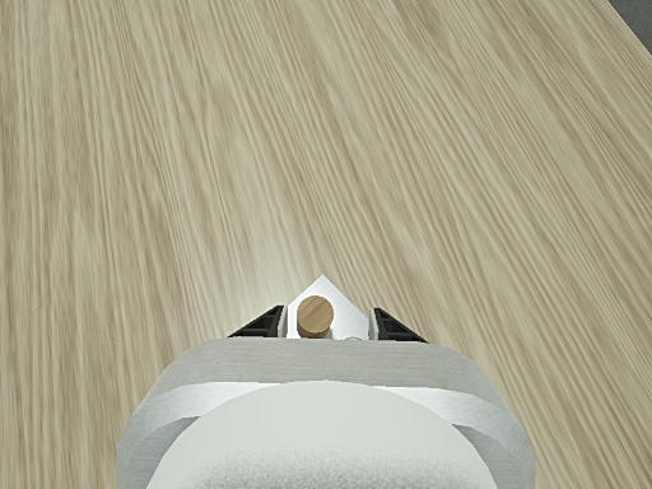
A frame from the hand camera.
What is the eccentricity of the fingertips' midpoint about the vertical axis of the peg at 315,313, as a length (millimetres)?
22

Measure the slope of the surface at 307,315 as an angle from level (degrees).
0

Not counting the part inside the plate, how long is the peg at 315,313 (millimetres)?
50

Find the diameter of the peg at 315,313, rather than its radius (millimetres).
25

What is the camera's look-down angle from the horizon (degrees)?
68

